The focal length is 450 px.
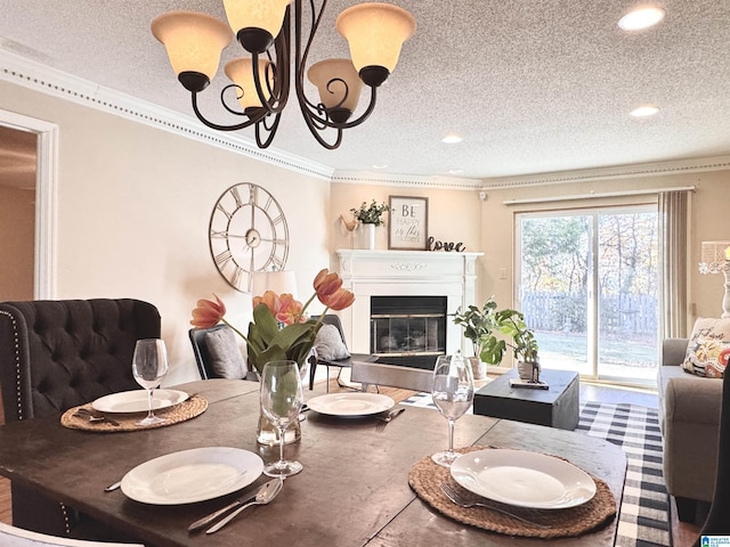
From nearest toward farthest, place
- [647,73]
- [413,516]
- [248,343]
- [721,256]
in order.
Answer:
[413,516] → [248,343] → [647,73] → [721,256]

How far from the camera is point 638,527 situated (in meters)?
2.11

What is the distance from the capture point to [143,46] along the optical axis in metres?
2.35

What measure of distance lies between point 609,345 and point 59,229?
5.29 meters

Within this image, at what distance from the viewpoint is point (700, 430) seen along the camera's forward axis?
2105mm

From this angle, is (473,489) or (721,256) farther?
(721,256)

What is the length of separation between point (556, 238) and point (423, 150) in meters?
2.17

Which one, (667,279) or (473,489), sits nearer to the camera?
(473,489)

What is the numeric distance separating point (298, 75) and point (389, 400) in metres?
1.17

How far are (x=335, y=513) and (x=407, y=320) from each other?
15.7ft

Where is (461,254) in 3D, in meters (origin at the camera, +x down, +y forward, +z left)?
(-0.23, 5.57, -1.18)

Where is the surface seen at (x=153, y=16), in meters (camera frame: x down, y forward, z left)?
(-1.18, 2.09, 0.97)

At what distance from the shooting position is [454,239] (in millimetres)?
5723

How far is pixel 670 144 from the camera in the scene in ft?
13.5

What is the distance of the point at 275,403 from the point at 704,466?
2.16 m

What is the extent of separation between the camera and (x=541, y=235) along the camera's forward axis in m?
5.54

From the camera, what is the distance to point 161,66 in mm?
2594

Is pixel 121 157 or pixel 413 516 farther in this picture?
pixel 121 157

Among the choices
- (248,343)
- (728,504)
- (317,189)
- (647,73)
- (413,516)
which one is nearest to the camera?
(728,504)

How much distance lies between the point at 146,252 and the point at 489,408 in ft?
8.43

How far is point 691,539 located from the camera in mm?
1982

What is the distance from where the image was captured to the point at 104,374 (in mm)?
1762

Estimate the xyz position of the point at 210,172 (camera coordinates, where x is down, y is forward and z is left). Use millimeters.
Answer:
(-828, 3727, 1268)
